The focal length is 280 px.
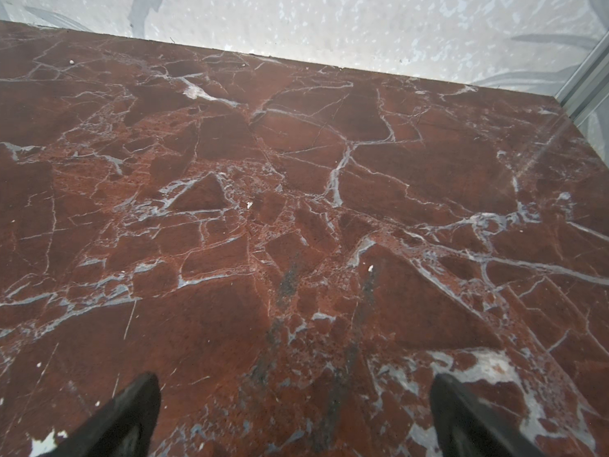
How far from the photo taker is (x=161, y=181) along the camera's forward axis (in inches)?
8.80

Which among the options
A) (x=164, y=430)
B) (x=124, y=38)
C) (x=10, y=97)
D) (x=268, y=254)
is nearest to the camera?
(x=164, y=430)

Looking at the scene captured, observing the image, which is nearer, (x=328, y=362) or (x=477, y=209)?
(x=328, y=362)

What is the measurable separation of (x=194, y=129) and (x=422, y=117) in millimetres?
247

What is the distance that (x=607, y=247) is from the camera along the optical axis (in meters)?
0.23

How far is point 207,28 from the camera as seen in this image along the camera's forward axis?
1.235 feet

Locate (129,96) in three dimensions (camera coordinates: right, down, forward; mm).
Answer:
(-188, -131, 286)

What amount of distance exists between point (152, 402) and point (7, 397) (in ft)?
0.37

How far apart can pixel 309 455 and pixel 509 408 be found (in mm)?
113

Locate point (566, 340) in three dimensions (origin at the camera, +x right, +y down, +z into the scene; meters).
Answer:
(0.167, 0.066, 0.186)

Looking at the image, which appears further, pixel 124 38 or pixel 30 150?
pixel 124 38

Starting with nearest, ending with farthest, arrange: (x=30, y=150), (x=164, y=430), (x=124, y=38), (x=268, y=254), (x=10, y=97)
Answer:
(x=164, y=430)
(x=268, y=254)
(x=30, y=150)
(x=10, y=97)
(x=124, y=38)

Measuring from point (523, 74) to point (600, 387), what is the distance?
377mm

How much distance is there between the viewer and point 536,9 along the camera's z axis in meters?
0.34

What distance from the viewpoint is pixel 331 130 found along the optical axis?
0.29 m

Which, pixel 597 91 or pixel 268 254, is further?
pixel 597 91

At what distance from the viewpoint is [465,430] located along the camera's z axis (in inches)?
3.14

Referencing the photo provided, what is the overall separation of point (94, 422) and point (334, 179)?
8.35 inches

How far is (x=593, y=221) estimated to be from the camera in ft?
0.82

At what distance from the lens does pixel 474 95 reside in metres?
0.36

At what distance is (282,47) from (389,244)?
1.035 ft

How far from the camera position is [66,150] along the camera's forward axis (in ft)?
0.76

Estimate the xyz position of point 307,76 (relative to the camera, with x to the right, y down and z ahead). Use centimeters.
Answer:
(0.3, -17.6, 34.3)
